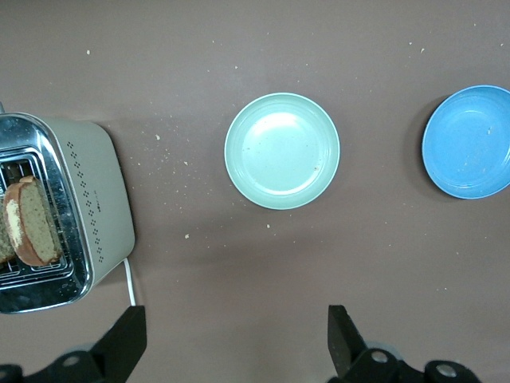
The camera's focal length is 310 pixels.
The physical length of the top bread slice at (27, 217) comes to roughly 10 centimeters.
